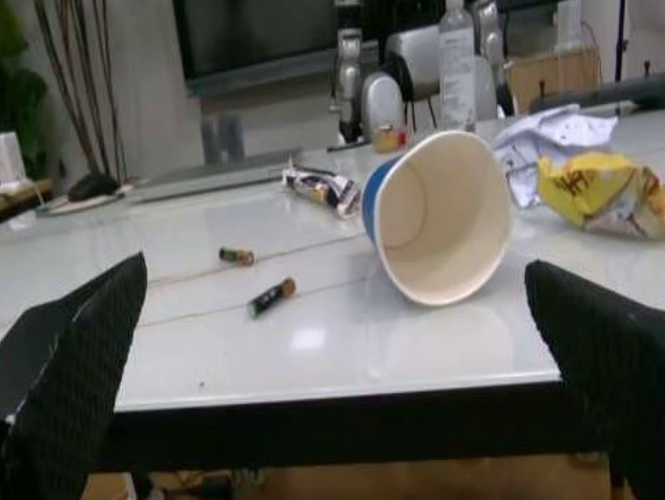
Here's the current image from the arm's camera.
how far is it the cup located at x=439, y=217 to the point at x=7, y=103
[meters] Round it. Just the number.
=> 2.9
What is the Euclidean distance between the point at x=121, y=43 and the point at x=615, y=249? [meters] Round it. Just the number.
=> 2.8
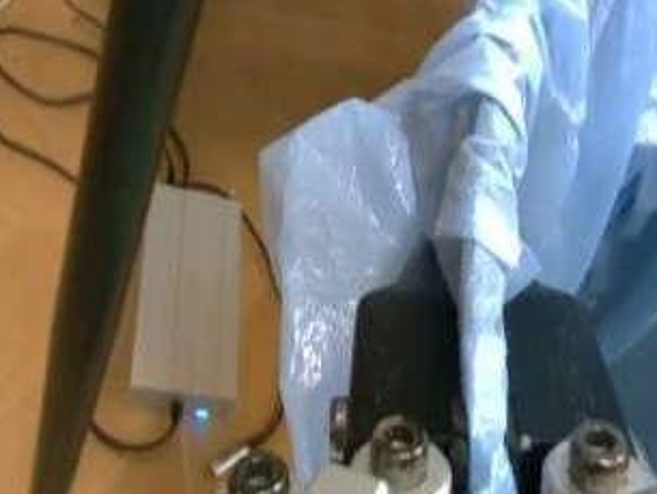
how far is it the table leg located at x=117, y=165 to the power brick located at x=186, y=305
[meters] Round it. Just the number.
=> 0.5
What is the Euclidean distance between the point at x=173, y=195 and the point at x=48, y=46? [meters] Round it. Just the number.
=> 0.3
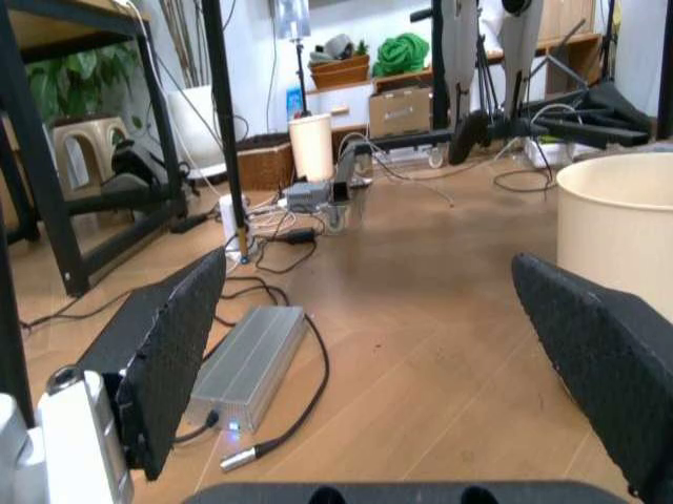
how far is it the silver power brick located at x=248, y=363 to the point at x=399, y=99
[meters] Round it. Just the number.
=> 1.7
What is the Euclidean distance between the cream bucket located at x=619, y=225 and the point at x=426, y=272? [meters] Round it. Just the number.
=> 0.5
